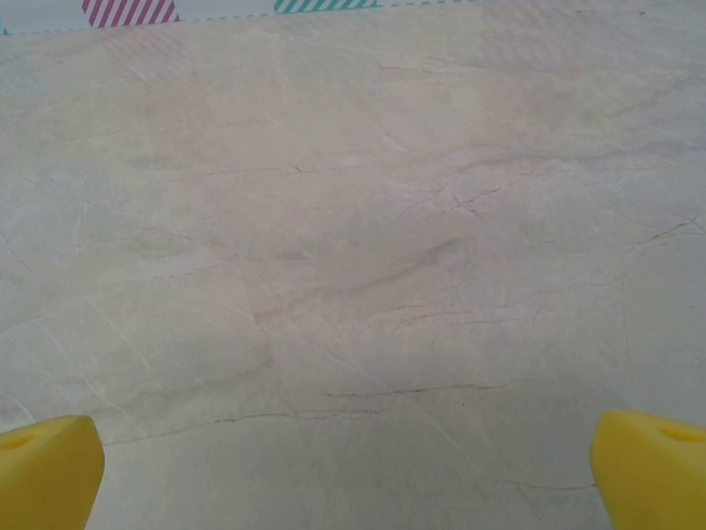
3D distance between pixel (157, 311) and pixel (361, 316) - 8.9 cm
pixel (536, 171) / pixel (382, 463) distance - 16.1 cm
pixel (207, 448) z-depth - 17.1 cm
range pixel (122, 101) to pixel (64, 450) - 30.3 cm
camera depth of pixel (361, 316) - 20.0 cm
